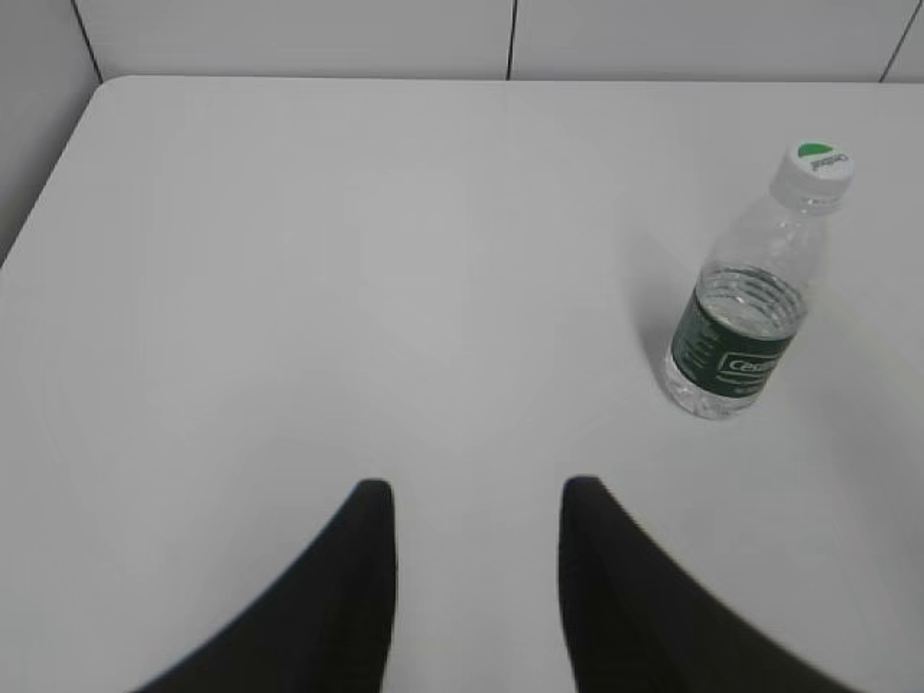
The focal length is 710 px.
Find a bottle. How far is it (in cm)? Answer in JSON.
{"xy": [761, 270], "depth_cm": 37.9}
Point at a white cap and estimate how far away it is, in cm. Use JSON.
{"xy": [813, 179], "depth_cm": 33.8}
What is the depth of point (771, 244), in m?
0.372
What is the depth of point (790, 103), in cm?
72.2
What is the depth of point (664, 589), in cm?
8.3
